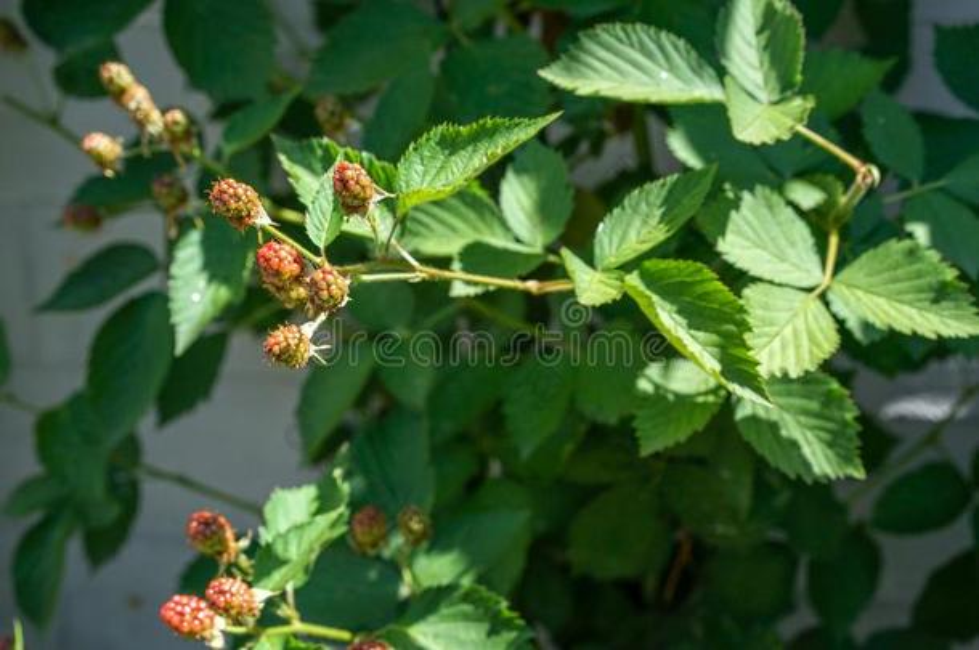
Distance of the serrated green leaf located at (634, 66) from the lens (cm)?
64.1 centimetres
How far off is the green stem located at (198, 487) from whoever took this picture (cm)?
83.6 centimetres
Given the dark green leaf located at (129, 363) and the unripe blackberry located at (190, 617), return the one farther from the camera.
the dark green leaf
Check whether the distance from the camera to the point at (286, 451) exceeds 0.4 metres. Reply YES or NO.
YES
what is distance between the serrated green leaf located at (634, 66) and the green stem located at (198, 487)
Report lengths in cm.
30.1 centimetres
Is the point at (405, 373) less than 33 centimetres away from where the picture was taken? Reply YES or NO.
NO
